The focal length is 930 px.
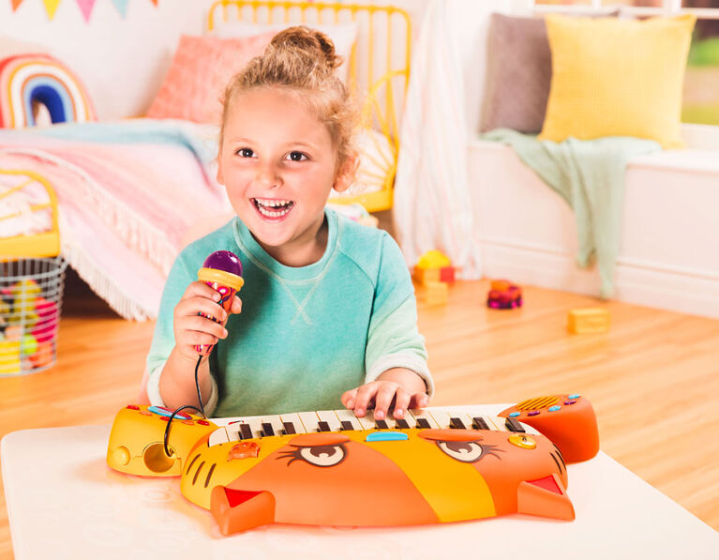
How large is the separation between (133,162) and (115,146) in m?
0.12

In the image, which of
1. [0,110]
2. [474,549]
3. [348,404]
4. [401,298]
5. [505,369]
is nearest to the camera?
[474,549]

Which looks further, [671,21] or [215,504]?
[671,21]

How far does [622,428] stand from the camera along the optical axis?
198cm

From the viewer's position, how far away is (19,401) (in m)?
2.11

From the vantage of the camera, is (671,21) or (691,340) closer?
(691,340)

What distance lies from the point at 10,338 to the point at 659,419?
1577 millimetres

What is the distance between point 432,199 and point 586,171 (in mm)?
621

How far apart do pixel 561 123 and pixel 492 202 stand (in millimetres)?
396

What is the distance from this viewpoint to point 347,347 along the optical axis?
1.09m

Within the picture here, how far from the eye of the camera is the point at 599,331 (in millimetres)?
2742

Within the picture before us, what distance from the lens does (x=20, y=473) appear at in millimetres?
718

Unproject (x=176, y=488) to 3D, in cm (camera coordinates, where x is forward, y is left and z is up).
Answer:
(71, 14, -16)

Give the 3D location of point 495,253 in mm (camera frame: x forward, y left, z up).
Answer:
(3473, -506, 98)

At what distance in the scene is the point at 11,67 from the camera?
3.43m

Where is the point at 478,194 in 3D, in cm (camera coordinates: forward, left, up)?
(350, -45, 32)

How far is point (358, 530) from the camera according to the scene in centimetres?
63

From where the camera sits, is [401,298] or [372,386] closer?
[372,386]

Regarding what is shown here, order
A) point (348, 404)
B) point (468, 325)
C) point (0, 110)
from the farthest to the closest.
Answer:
point (0, 110), point (468, 325), point (348, 404)

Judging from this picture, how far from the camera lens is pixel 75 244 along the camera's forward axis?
8.62 feet

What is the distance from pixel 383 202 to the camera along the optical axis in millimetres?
3484

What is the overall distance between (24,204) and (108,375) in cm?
55

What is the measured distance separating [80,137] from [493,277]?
5.07 ft
